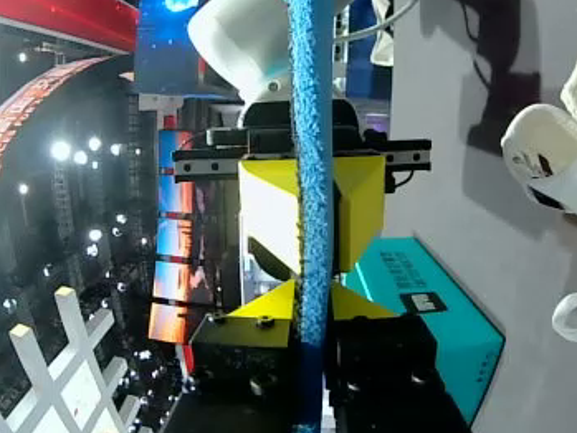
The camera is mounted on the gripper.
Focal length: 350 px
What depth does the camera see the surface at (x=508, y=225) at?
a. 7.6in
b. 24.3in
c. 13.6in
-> c. 13.6in
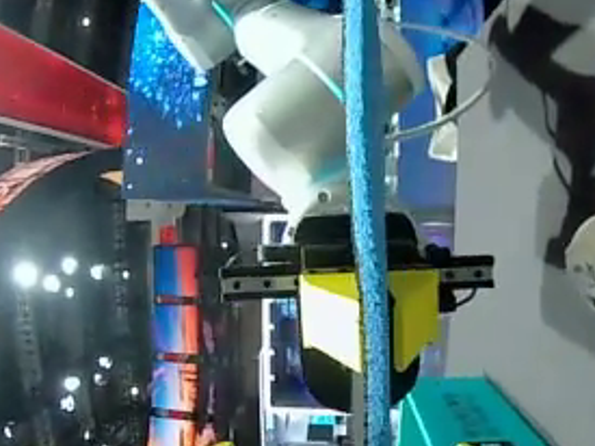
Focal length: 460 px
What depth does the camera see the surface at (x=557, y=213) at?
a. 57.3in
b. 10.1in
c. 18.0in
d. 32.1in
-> c. 18.0in
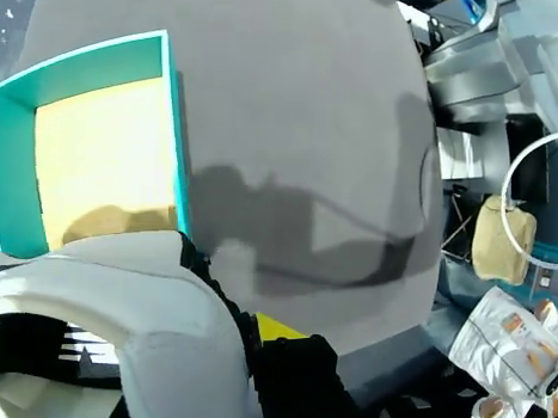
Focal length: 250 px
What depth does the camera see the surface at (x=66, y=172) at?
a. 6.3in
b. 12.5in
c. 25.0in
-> b. 12.5in
